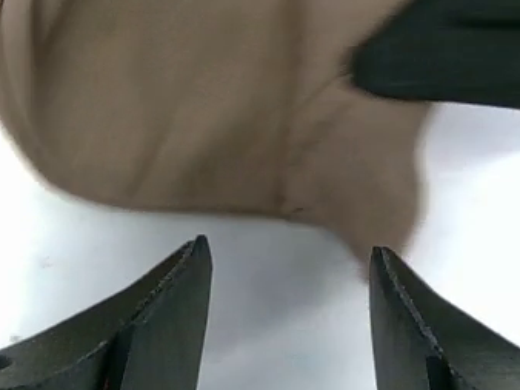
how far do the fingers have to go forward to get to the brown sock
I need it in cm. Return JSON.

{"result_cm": 5.8}

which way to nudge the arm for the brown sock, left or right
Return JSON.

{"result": "left"}

